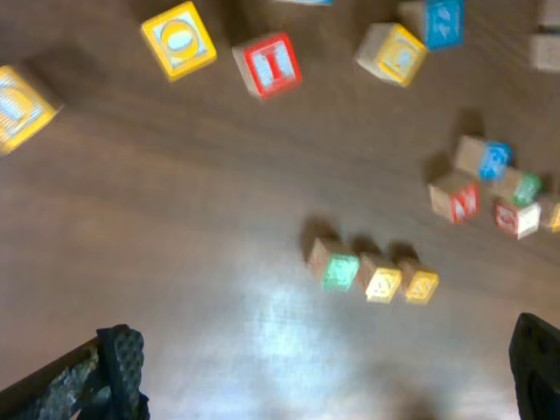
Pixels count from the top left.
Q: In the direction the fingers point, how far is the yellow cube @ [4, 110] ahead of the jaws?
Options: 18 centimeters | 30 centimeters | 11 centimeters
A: 11 centimeters
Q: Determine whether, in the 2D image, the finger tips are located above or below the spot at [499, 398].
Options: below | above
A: above
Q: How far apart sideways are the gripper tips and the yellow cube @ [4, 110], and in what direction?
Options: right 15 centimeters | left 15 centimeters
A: left 15 centimeters
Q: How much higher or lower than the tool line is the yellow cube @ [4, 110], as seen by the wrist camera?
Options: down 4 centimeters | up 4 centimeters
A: up 4 centimeters
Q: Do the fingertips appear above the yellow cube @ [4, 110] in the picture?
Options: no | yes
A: no
